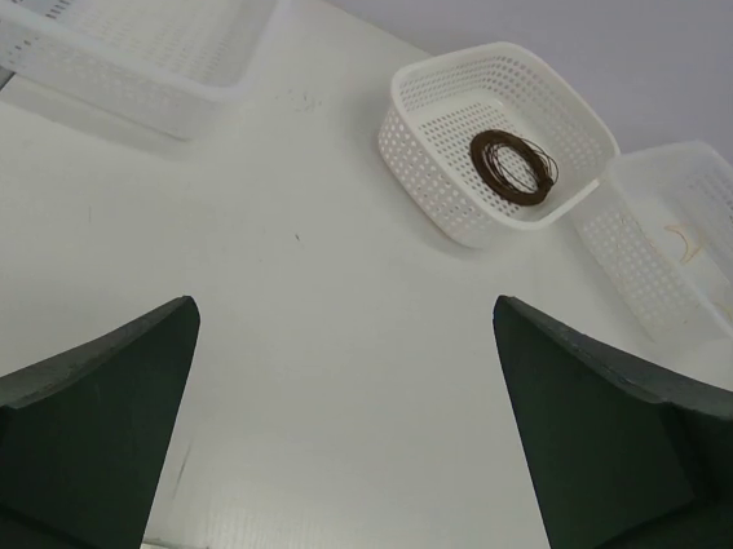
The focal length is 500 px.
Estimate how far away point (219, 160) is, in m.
0.51
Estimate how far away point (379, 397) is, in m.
0.45
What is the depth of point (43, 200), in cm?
41.8
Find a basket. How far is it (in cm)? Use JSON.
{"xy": [149, 25], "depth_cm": 58.0}
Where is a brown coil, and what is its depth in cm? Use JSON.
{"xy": [491, 142], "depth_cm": 70.6}
